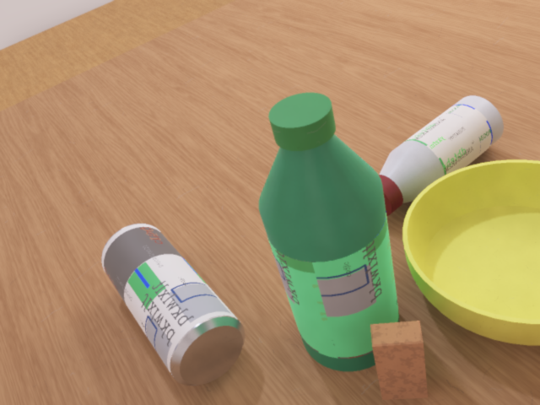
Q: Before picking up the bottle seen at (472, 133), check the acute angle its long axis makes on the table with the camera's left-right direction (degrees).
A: ~38 deg
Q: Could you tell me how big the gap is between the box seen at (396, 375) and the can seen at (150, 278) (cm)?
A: ~8.6 cm
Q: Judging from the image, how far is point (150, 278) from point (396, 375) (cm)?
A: ~17.1 cm
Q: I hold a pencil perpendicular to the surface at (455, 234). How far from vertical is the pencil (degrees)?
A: ~0 deg
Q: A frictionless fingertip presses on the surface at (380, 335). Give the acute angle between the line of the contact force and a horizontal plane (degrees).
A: ~90 deg
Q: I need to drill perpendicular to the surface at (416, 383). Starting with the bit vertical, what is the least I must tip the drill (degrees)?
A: ~90 deg
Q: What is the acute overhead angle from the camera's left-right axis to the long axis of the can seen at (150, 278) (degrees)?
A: ~55 deg
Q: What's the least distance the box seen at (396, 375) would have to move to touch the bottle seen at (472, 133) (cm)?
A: ~12.6 cm
